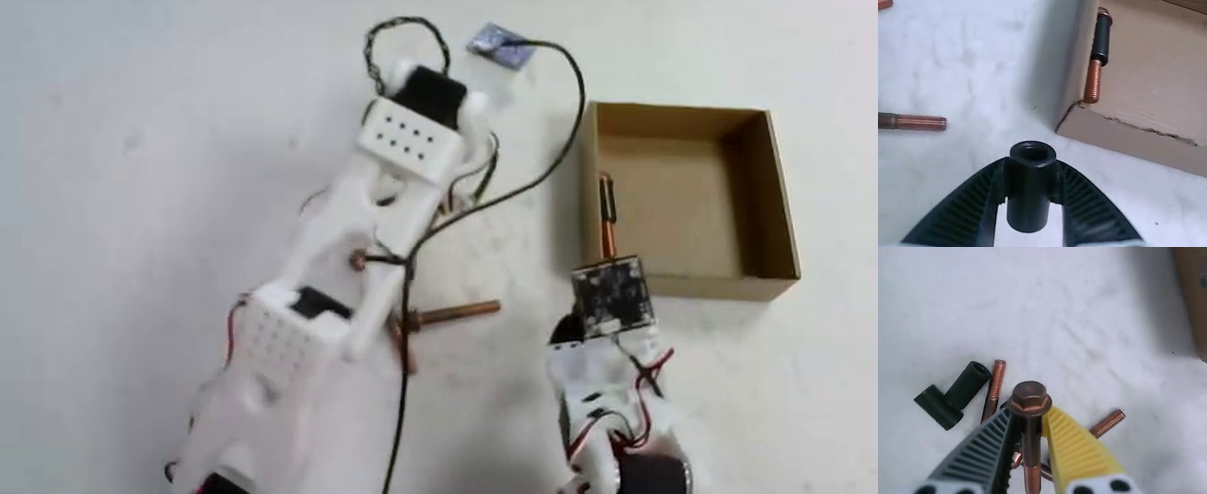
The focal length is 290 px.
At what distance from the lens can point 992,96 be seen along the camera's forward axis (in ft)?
0.645

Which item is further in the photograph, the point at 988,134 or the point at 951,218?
the point at 988,134

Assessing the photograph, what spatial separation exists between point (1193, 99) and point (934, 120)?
18.8cm

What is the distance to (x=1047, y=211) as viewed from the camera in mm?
132

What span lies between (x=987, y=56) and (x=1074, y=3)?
89mm

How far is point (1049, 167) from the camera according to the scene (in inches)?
4.69

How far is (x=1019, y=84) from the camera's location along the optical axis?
20.3cm

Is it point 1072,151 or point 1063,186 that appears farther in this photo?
point 1072,151

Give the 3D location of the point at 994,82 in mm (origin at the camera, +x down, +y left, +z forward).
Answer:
(-29, 33, 201)

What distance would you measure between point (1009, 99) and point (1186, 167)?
0.125 metres

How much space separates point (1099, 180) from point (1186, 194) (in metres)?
0.062

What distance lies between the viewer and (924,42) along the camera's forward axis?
0.202 m

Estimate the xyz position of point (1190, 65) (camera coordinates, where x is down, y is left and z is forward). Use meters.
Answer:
(-0.047, -0.120, 0.234)

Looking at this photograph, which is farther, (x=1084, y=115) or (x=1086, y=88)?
(x=1086, y=88)

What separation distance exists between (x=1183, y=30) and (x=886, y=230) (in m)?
0.263

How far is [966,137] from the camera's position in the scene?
0.183 metres

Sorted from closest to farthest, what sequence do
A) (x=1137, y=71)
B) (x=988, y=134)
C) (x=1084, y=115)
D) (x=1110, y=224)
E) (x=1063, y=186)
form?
(x=1110, y=224) < (x=1063, y=186) < (x=1084, y=115) < (x=988, y=134) < (x=1137, y=71)

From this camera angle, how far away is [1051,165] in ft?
0.393

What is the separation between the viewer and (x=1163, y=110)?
0.702 ft

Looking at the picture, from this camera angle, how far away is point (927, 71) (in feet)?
0.638

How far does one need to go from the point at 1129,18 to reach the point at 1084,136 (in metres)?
0.120

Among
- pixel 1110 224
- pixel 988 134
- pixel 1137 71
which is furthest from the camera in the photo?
pixel 1137 71

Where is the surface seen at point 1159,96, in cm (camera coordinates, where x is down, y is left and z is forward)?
(-2.0, -8.8, 21.8)
